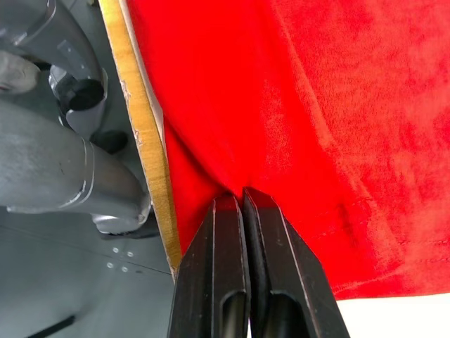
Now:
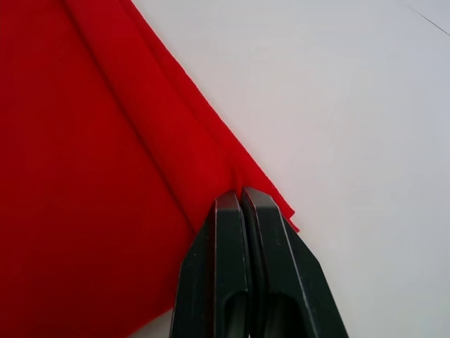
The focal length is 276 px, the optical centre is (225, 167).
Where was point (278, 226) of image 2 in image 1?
on the gripper
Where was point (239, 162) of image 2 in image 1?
moved
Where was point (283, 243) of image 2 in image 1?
on the gripper
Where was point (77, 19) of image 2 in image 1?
out of view
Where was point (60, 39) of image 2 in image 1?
out of view
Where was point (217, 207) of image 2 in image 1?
on the gripper
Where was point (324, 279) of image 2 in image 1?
on the gripper
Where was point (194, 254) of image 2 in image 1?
on the gripper
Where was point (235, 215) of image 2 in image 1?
on the gripper
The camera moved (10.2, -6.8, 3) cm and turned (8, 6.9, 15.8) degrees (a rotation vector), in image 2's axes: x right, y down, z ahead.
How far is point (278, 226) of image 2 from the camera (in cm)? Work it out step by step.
Match in image 1: it moves with the camera, so can't triangulate
Estimated depth ≈ 6.7 cm
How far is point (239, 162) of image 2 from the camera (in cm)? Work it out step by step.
Match in image 1: it moved, so can't triangulate
Estimated depth ≈ 11.0 cm
